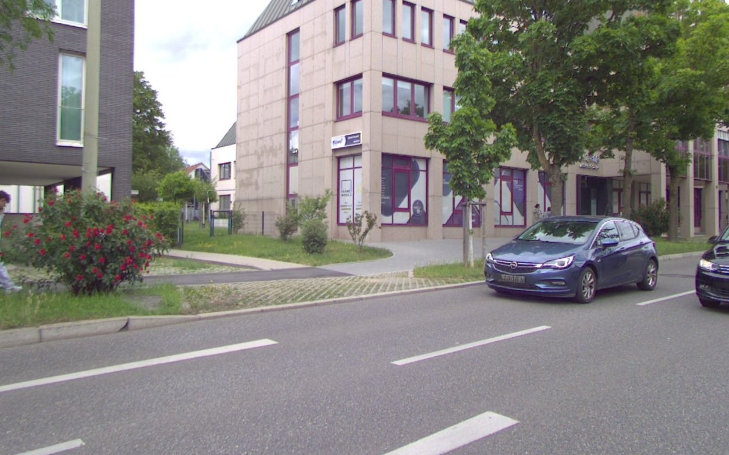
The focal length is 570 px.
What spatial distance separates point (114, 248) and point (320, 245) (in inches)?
445

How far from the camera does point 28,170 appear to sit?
724 inches

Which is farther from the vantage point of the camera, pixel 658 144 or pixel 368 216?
pixel 658 144

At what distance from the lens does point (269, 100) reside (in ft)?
97.1

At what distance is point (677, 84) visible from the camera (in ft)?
70.1

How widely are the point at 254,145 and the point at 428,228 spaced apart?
11.2 metres

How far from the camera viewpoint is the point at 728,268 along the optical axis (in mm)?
9226

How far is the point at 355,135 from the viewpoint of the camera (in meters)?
24.0

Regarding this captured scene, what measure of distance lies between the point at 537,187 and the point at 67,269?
2646 cm

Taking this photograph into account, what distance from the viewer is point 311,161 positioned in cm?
2653

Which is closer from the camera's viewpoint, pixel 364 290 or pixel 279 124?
pixel 364 290

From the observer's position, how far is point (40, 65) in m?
15.2

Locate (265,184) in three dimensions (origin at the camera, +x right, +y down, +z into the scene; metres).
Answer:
(-5.35, -2.21, 29.91)

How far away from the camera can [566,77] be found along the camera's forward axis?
20.9 metres

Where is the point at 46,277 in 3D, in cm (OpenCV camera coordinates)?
(-483, 75, 827)

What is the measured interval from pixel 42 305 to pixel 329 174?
62.5ft

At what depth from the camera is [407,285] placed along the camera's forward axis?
1119cm

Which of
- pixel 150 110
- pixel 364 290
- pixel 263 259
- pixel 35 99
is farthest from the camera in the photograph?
pixel 150 110

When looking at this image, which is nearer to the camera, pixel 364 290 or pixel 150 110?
pixel 364 290

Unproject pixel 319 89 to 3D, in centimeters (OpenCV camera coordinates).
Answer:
(-211, -620, 2607)

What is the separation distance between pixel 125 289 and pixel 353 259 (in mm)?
9102

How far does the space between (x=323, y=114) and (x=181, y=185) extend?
1065 cm

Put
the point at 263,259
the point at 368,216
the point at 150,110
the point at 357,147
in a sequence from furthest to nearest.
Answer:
the point at 150,110, the point at 357,147, the point at 368,216, the point at 263,259
